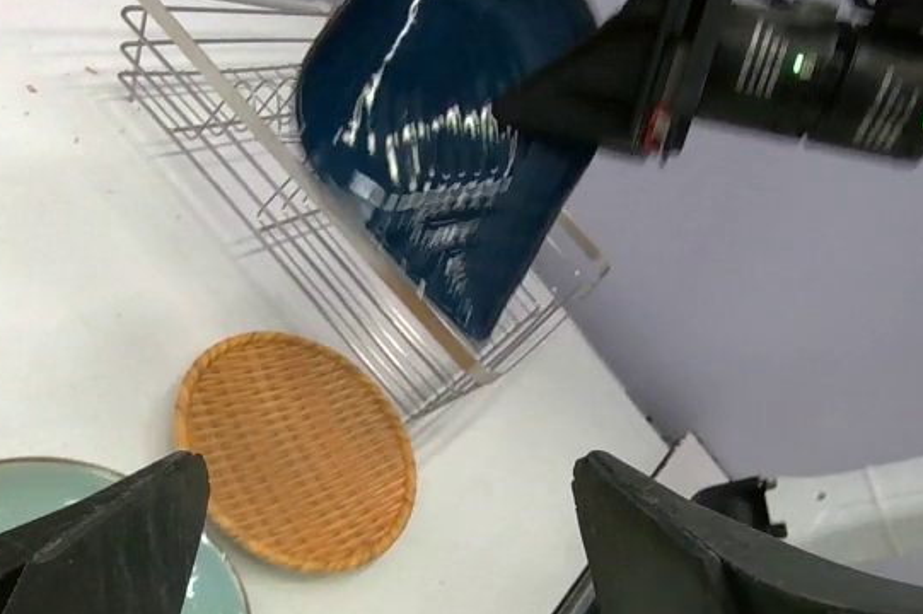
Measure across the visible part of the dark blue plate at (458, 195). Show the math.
True size ≈ 14.7 cm
Edges: (319, 38), (574, 186)
Size in pixels = √((574 − 319)² + (186 − 38)²) = 295 px
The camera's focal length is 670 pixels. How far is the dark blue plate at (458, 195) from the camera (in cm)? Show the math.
Distance = focal length × true size ÷ size in pixels = 670 × 14.7 ÷ 295 = 33.4 cm
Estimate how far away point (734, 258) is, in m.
0.75
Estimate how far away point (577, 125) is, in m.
0.33
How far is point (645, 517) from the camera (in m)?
0.10
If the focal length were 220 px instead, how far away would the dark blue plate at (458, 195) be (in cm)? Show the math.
Distance = focal length × true size ÷ size in pixels = 220 × 14.7 ÷ 295 = 11.0 cm
